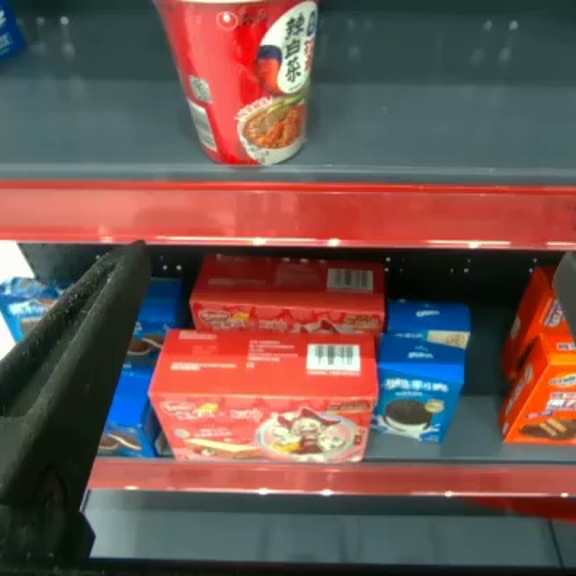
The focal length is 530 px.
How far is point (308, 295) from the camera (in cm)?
60.8
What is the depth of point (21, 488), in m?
0.072
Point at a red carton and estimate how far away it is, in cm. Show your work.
Position in the image: (263, 397)
Edges: (151, 395), (376, 398)
Apparent size = sqrt((376 - 151)**2 + (398 - 395)**2) = 225 px
Real size ~ 22.2 cm
Distance from the camera = focal length * real size / apparent size = 530 * 22.2 / 225 = 52.3 cm
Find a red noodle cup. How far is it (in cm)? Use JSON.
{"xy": [240, 40], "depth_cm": 27.7}
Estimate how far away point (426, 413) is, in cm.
60.3
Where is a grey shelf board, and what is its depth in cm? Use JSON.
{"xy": [500, 90], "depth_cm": 40.7}
